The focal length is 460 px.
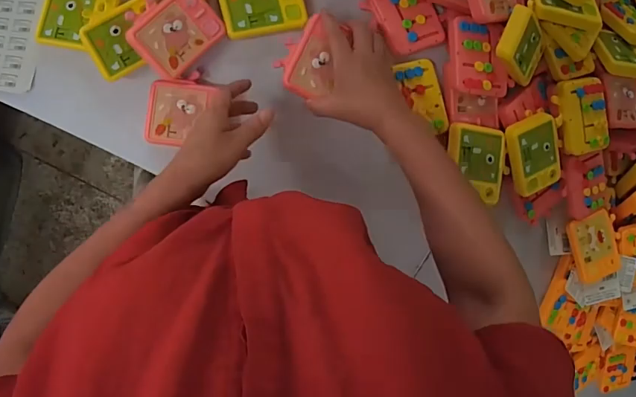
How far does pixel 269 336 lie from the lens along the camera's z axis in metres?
0.231

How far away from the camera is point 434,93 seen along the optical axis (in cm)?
60.9

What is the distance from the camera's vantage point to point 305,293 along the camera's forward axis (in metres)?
0.261

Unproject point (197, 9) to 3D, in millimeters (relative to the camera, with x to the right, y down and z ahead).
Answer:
(-133, -237, 515)

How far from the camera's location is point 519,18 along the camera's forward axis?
1.669ft

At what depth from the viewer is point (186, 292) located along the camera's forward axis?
240 millimetres

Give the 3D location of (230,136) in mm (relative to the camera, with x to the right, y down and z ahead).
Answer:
(-81, -60, 428)

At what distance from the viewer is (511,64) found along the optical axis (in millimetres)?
542

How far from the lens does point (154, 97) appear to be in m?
0.544

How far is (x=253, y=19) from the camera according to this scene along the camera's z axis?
547 mm

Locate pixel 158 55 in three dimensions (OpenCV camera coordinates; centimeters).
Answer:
(-17.8, -17.4, 49.9)

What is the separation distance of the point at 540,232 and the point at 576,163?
136mm

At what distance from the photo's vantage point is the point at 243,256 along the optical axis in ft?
0.898

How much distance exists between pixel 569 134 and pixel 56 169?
1.285m

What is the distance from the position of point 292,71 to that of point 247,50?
9.3cm
